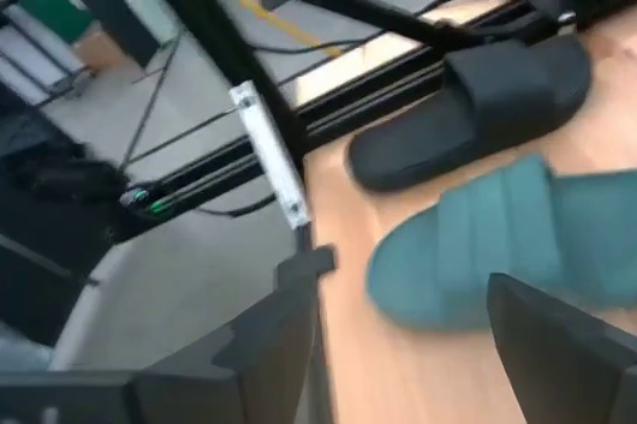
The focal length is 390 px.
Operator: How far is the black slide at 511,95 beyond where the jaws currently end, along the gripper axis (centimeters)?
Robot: 23.3 centimeters
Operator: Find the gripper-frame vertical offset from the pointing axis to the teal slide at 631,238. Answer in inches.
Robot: Down 1.3 inches
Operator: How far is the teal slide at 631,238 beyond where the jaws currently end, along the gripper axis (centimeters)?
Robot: 11.0 centimeters
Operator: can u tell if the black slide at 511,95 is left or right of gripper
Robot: Right
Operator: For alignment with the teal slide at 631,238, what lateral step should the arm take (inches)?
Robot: Right 5.5 inches
